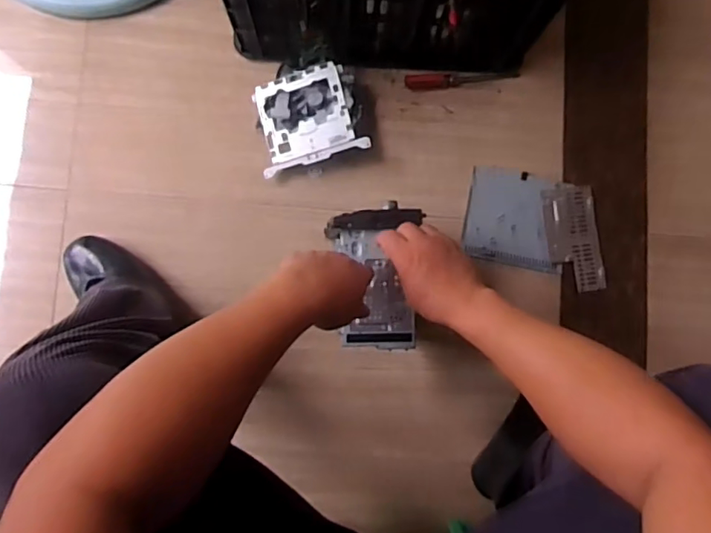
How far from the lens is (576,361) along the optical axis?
18.45 inches

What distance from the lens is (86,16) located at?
36.58 inches

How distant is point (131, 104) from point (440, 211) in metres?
0.530

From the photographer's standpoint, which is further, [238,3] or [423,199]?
[423,199]

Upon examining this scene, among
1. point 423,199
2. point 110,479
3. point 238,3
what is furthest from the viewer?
point 423,199

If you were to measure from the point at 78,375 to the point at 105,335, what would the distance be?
0.061 metres

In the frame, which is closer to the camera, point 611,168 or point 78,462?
point 78,462

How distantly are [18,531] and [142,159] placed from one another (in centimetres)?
71.1

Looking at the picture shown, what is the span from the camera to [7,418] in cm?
40.0

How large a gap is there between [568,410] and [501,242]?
0.506 metres

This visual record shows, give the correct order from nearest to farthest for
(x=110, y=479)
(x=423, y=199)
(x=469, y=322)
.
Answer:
(x=110, y=479)
(x=469, y=322)
(x=423, y=199)

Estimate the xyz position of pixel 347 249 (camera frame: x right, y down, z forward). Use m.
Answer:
(-0.010, -0.022, 0.719)

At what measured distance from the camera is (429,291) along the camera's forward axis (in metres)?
0.558

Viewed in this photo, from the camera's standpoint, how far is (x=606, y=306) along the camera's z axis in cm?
92.3

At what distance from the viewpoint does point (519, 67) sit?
0.946 m

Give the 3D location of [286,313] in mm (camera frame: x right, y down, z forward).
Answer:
(-54, 37, 448)

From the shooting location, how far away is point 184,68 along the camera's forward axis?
0.937m

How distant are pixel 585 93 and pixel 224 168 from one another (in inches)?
24.70

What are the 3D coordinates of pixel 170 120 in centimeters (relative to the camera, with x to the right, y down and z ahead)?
(-29.9, -23.7, 93.1)

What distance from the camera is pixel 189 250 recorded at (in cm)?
89.1

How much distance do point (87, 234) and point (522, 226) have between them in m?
0.690

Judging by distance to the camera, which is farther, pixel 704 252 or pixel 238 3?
pixel 704 252

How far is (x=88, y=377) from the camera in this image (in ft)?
1.452
